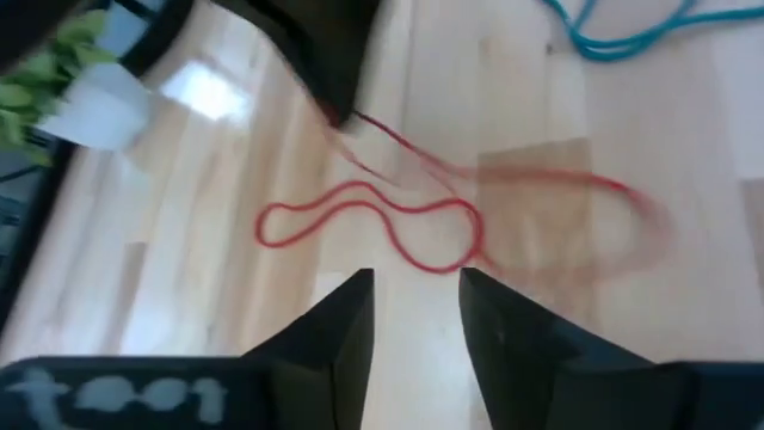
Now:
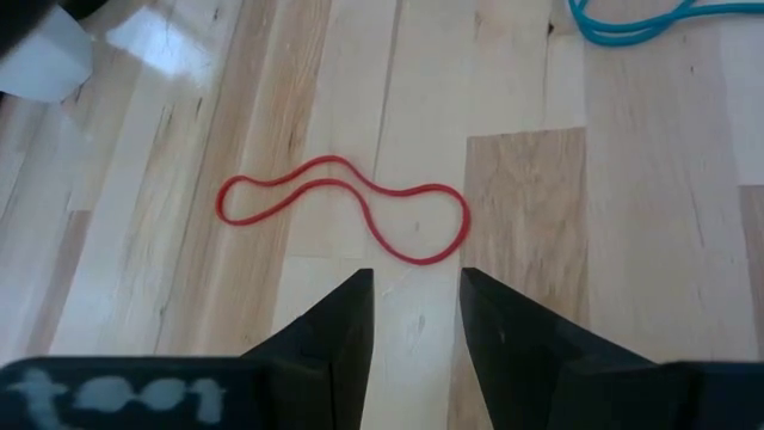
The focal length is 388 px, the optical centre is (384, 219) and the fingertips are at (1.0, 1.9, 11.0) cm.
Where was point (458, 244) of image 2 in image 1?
[473, 253]
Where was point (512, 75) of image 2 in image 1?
[516, 94]
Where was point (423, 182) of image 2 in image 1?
[439, 197]
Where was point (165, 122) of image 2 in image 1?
[209, 160]
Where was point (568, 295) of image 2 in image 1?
[579, 298]
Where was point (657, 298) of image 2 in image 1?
[665, 298]
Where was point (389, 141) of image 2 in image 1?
[407, 163]
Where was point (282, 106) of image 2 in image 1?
[311, 139]
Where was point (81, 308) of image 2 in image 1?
[141, 330]
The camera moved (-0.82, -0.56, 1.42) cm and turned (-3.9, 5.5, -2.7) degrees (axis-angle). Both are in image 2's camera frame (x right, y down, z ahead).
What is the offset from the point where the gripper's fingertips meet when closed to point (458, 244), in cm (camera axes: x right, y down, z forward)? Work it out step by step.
Match in image 1: (473, 253)
Lens distortion: small
Without the rotation = (473, 253) rotated by (3.9, -5.5, 2.7) degrees = (433, 229)
Shift in x = 433 - 458 = -25 px
Pixels from centre = 433 - 384 = 49 px
Depth = (focal length × move right - pixels from centre × move ahead) / shift = (388 × (-0.82) - 49 × 1.42) / (-25) = (-318.16 - 69.58) / (-25) = -387.74 / (-25) = 15.5 cm
Right of the camera = (x - centre x) × depth / focal length = (458 - 384) × 15.5 / 388 = 3.0 cm
Down from the camera = (y - centre y) × depth / focal length = (244 - 219) × 15.5 / 388 = 1.0 cm
Offset = (right, down, depth) - fingertips = (3.0, 1.0, 15.5) - (1.0, 1.9, 11.0) = (2.0, -0.9, 4.5) cm
Between the fingers? no
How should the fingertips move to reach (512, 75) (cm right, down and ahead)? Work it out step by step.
Match in image 1: (516, 94)
Lens distortion: small
Without the rotation = (516, 94) rotated by (3.9, -5.5, 2.7) degrees = (484, 74)
Shift in x = 484 - 512 = -28 px
Pixels from centre = 484 - 384 = 100 px
Depth = (focal length × move right - pixels from centre × move ahead) / shift = (388 × (-0.82) - 100 × 1.42) / (-28) = (-318.16 - 142) / (-28) = -460.16 / (-28) = 16.4 cm
Right of the camera = (x - centre x) × depth / focal length = (512 - 384) × 16.4 / 388 = 5.4 cm
Down from the camera = (y - centre y) × depth / focal length = (75 - 219) × 16.4 / 388 = -6.1 cm
Offset = (right, down, depth) - fingertips = (5.4, -6.1, 16.4) - (1.0, 1.9, 11.0) = (4.4, -8.0, 5.4) cm
Between the fingers? no
